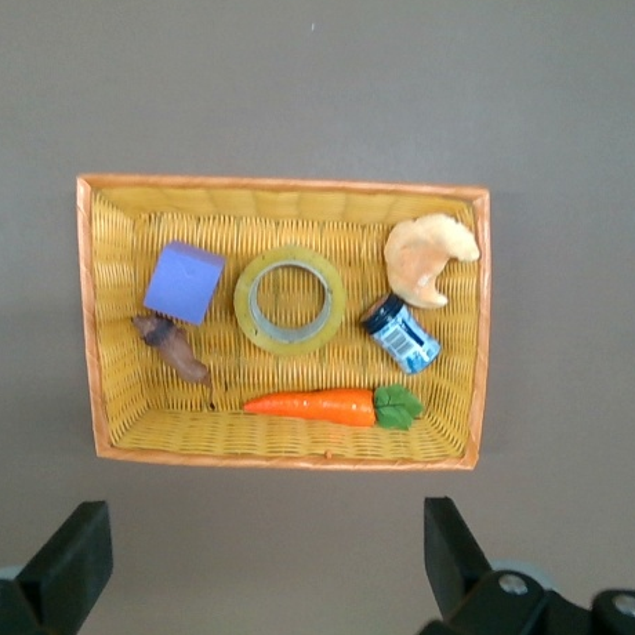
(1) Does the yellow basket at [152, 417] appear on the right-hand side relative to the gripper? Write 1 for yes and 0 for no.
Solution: 0
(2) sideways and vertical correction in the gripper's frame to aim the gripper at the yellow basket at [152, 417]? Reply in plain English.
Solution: In the gripper's frame, pointing the fingers straight at the yellow basket at [152, 417] calls for a shift of 15.0 centimetres left and 10.2 centimetres down.
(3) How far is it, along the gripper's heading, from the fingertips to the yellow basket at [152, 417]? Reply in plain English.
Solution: Measured along the approach axis, the fingertips are short of the yellow basket at [152, 417] by 41.0 centimetres.
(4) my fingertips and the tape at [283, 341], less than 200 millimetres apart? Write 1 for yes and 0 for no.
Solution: 0
